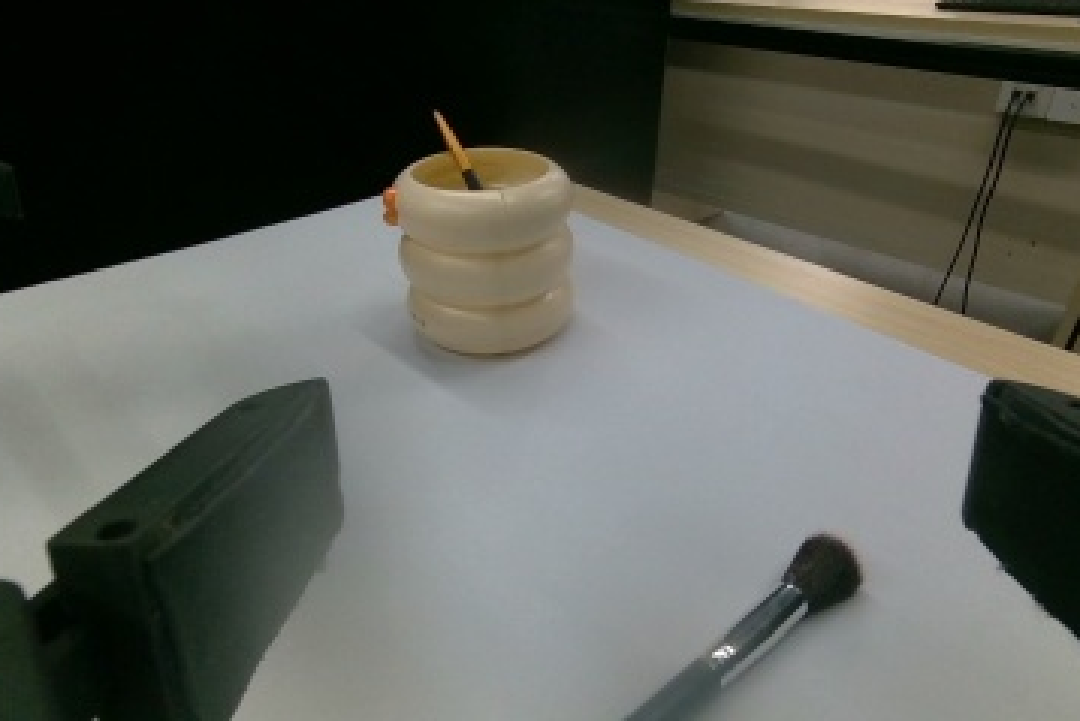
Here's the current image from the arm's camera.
Q1. the ringed cream holder near <484, 245> vs the makeup brush near <822, 574>, which is further away
A1. The ringed cream holder.

Q2. width of the ringed cream holder near <484, 245> in cm?
A2. 9.7 cm.

